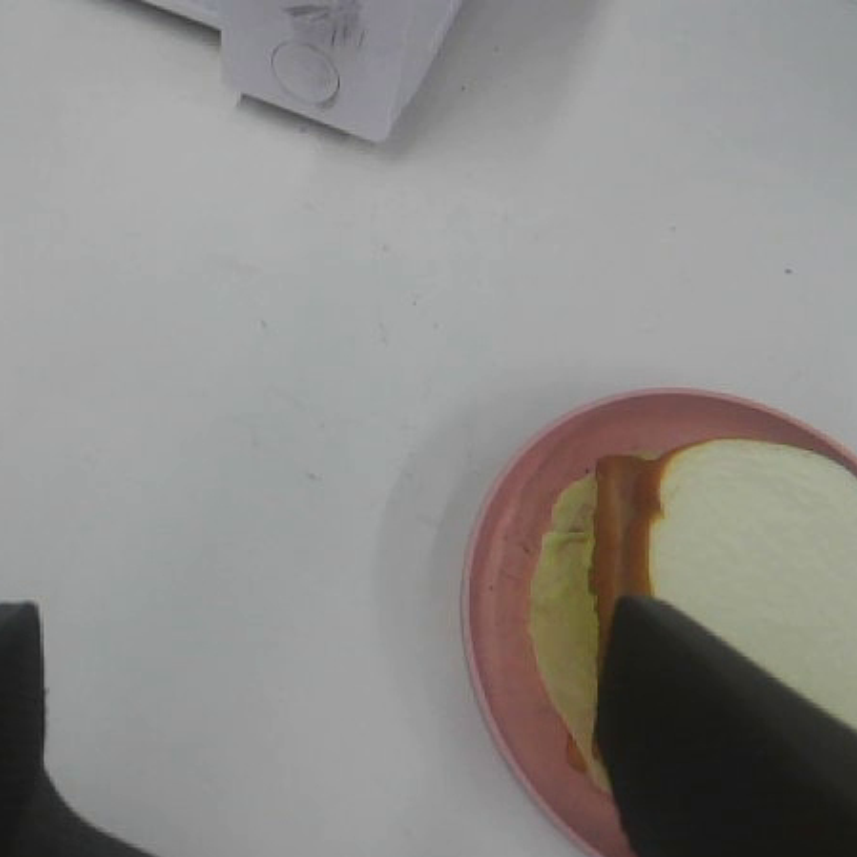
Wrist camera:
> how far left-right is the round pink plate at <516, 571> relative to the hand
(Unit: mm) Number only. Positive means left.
-87
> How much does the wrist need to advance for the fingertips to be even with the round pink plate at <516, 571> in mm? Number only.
253
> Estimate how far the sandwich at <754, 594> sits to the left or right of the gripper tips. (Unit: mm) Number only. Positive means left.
-168
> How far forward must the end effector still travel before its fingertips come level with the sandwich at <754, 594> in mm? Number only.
212
